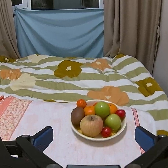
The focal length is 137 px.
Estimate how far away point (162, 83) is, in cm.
135.6
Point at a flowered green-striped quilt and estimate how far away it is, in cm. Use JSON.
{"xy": [72, 78], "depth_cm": 107.7}
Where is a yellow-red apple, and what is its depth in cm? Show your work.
Pixel: (91, 125)
Opposite edges: (80, 121), (102, 129)
Span in pixels = sqrt((102 - 80)**2 + (129 - 121)**2) = 23 px
True span ~ 7.2 cm
Distance from the camera = focal length * true span / span in pixels = 137 * 7.2 / 23 = 42.9 cm
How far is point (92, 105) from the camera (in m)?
0.546
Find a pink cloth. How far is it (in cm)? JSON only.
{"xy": [62, 129], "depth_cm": 46.3}
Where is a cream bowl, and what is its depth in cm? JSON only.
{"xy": [123, 127], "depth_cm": 43.3}
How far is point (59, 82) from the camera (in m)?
1.034
